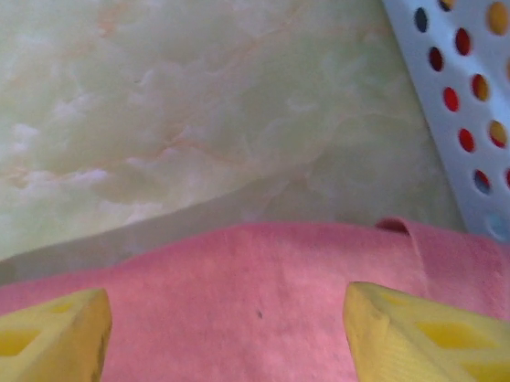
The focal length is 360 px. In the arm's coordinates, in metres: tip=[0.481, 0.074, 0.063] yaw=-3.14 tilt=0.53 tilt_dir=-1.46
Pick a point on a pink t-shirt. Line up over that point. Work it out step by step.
Pink t-shirt: at (239, 303)
Going straight down, the gripper lands at: (233, 268)
Offset right in the picture ~ 0.002 m
Offset up in the picture ~ -0.014 m
Picture right, in the arm's axes = (cos(yaw), sin(yaw)) = (cos(-3.14), sin(-3.14)) = (-1.000, -0.002)
Picture up, in the arm's axes = (-sin(yaw), cos(yaw)) = (0.002, -1.000)
Move = offset right * picture right + offset up * picture up = 0.002 * (-1.000, -0.002) + (-0.014) * (0.002, -1.000) = (-0.002, 0.014) m
Target = tip + move = (0.481, 0.074) + (-0.002, 0.014) = (0.479, 0.088) m
Length of the move = sqrt((-0.002)**2 + 0.014**2) = 0.014 m
Lined up to begin with (within 0.02 m)? 0.014 < 0.02, so yes
